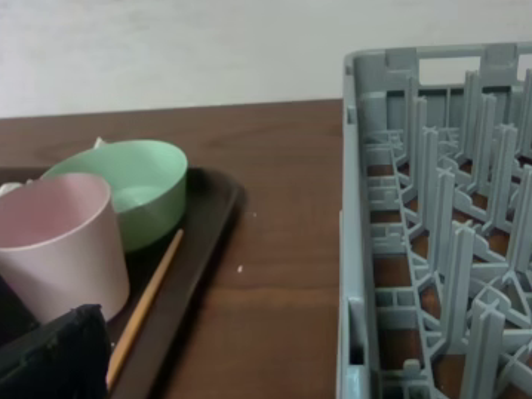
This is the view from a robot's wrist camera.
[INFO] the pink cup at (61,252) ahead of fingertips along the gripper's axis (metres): 0.144
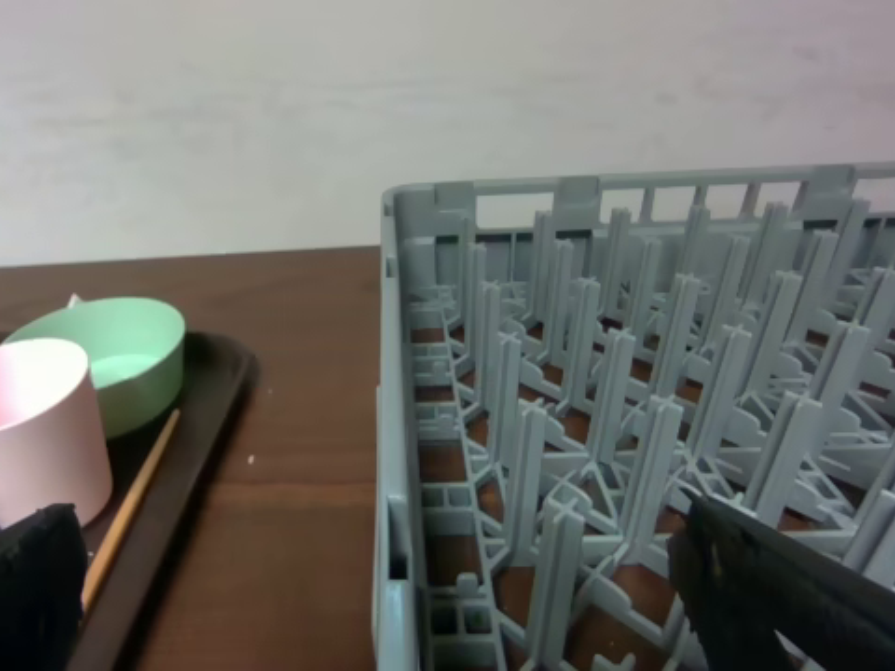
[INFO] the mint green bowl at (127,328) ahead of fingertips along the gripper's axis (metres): 0.324
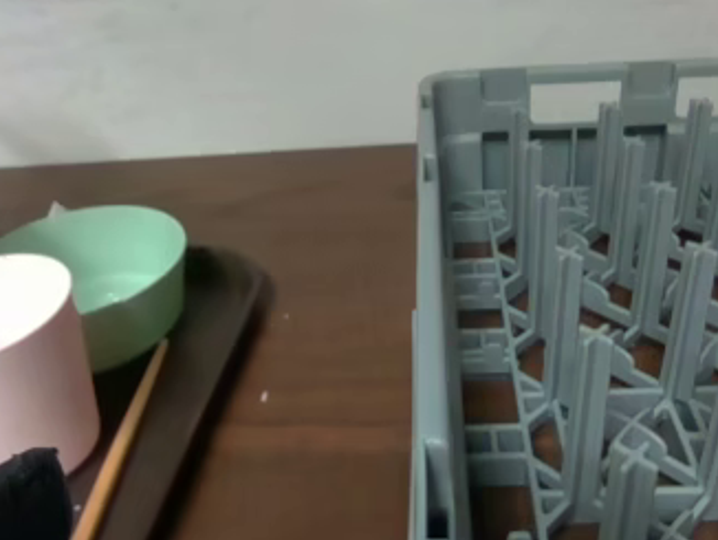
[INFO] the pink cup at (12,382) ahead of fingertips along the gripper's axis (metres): 0.147
